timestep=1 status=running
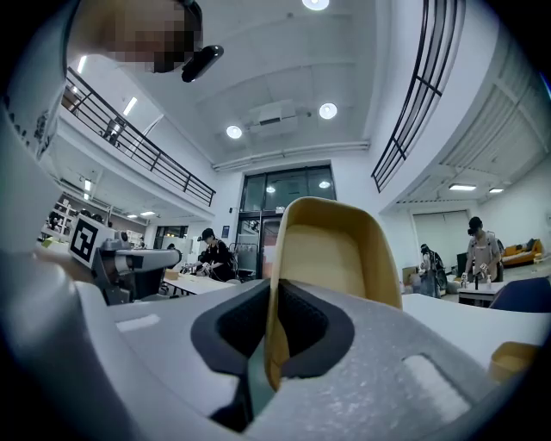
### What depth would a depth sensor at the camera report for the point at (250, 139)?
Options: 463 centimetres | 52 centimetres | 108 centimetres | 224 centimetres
463 centimetres

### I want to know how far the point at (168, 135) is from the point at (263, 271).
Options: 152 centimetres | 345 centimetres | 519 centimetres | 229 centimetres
519 centimetres

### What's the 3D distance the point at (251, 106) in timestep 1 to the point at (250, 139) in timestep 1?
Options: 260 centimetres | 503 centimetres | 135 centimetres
135 centimetres

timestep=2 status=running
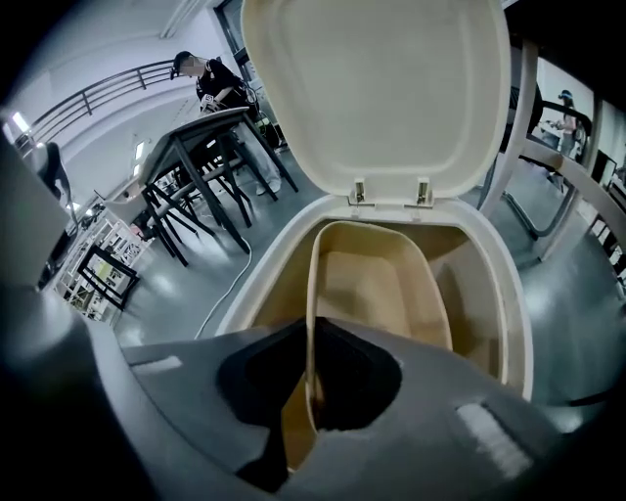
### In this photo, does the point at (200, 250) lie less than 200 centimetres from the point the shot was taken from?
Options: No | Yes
Yes

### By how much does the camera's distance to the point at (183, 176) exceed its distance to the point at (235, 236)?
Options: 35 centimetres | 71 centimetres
71 centimetres

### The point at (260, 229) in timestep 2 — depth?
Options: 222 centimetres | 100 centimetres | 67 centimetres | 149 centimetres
100 centimetres

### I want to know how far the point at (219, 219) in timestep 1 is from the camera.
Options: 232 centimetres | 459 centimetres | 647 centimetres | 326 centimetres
459 centimetres

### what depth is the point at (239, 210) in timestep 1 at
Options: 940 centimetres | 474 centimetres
474 centimetres

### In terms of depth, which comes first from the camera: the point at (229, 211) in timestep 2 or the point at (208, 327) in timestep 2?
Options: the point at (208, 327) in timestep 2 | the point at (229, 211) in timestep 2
the point at (208, 327) in timestep 2

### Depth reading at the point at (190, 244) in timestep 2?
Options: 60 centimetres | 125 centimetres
125 centimetres

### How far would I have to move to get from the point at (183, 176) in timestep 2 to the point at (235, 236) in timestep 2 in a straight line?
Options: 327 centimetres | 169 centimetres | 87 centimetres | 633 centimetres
169 centimetres

